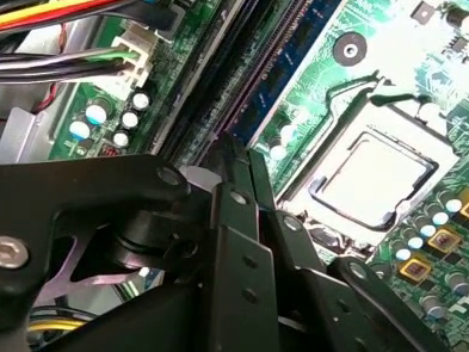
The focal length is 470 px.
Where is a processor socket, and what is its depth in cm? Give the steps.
Position in the image: (381, 159)
Opposite edges: (327, 226), (415, 118)
Size in the image = sqrt((415 - 327)^2 + (226 - 118)^2) = 139 px
Real size: about 5.5 cm
Distance from the camera = focal length * real size / size in the image = 470 * 5.5 / 139 = 18.6 cm
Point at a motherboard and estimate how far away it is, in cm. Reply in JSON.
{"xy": [405, 86], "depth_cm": 17.3}
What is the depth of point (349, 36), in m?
0.16
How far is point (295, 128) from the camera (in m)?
0.18
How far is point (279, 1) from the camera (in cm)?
15.7
